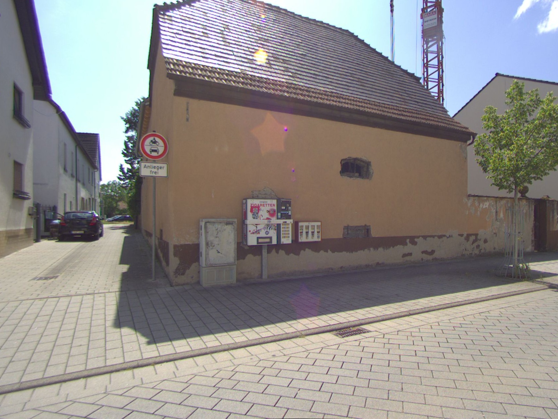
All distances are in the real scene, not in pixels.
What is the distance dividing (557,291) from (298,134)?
649 cm

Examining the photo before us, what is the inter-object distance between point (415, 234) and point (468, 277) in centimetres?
299

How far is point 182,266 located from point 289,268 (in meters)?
2.64

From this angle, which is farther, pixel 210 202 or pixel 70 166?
pixel 70 166

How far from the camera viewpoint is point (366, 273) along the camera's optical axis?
833 cm

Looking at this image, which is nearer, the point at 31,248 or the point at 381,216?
the point at 381,216

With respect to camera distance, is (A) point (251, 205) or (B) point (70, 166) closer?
(A) point (251, 205)

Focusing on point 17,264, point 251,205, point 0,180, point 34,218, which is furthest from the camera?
point 34,218

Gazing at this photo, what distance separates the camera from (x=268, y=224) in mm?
8005

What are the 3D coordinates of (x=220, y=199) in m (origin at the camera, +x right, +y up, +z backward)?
(-1.33, 0.22, -7.94)

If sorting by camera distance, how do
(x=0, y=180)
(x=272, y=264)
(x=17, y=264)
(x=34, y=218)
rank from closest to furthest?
(x=272, y=264)
(x=17, y=264)
(x=0, y=180)
(x=34, y=218)

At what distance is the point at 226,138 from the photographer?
26.4 ft

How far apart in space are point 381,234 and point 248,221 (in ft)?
14.3

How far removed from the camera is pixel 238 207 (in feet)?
26.8

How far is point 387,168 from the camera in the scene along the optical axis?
33.2 feet

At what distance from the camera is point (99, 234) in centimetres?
1915

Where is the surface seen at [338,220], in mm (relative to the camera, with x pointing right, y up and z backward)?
(1652, -287, -9331)

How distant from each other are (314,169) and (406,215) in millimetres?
3612

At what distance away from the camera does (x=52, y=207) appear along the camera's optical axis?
67.3ft

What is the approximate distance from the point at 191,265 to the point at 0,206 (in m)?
8.47

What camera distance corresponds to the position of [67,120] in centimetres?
2342

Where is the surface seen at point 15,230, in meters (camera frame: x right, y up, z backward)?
(-9.73, -0.75, -13.37)

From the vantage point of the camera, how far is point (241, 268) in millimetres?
8122
